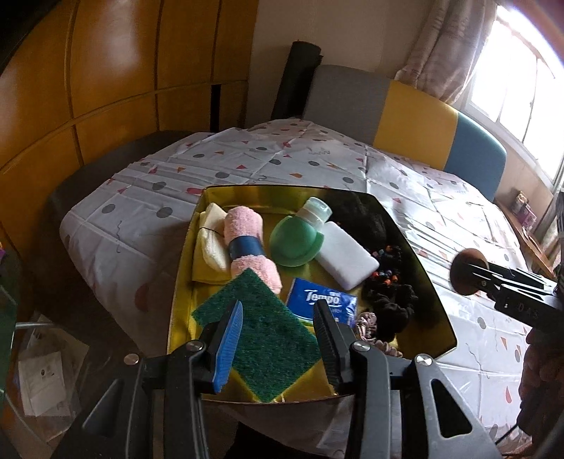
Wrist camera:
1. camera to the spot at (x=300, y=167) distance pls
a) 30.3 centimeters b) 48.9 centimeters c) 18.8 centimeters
b
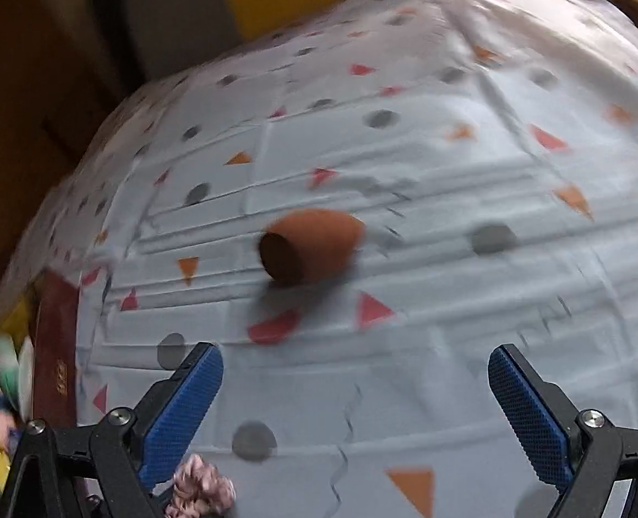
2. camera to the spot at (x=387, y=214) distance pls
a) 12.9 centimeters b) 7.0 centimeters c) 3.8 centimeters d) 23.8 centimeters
d
